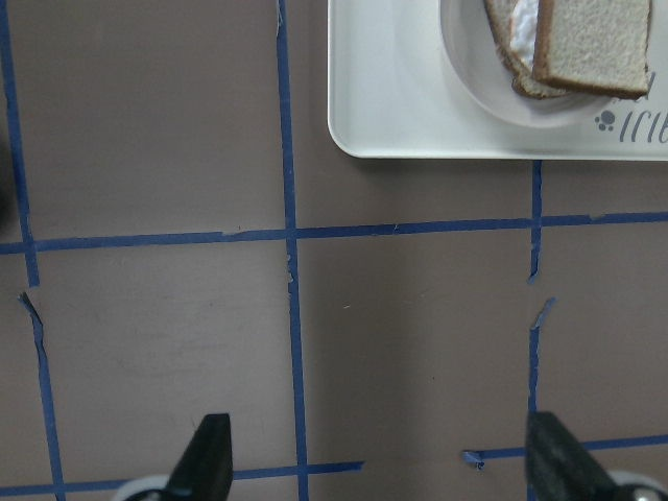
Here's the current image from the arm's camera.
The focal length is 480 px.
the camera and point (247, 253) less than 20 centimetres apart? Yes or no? no
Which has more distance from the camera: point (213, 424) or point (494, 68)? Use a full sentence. Looking at point (494, 68) and point (213, 424), the one further back is point (494, 68).
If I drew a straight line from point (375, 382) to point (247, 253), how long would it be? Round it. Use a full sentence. The distance of point (375, 382) from point (247, 253) is about 19 centimetres.
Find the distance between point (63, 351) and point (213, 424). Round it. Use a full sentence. The actual distance between point (63, 351) and point (213, 424) is close to 42 centimetres.
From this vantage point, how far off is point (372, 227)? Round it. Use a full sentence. The depth of point (372, 227) is 48 centimetres.
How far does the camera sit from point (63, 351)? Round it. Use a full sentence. From where the picture was taken, point (63, 351) is about 48 centimetres away.
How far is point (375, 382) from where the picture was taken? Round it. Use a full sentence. Point (375, 382) lies at roughly 50 centimetres from the camera.
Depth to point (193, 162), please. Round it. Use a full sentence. From where the picture was taken, point (193, 162) is about 47 centimetres away.
